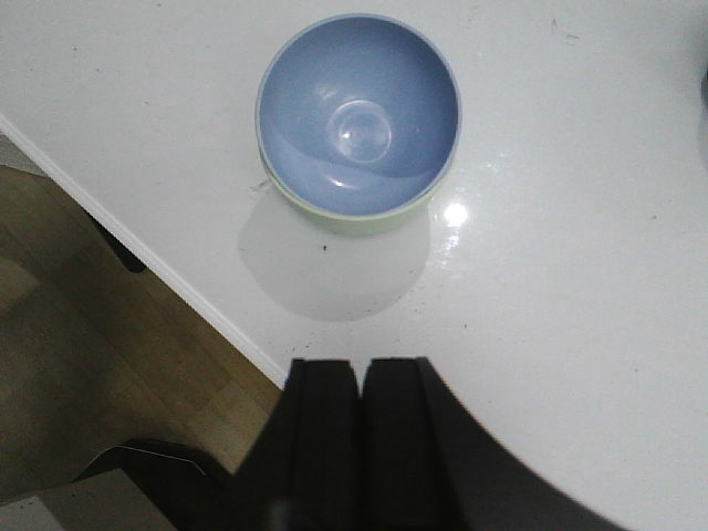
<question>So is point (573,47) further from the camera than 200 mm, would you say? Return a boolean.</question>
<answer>True</answer>
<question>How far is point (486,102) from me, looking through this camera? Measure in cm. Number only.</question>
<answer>45.4</answer>
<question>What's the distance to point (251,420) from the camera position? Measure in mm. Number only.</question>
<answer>1035</answer>
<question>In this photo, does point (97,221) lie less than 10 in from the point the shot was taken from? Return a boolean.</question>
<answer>False</answer>
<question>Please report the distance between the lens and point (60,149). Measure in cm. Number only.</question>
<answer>43.6</answer>
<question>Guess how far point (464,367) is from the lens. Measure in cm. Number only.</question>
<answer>35.2</answer>
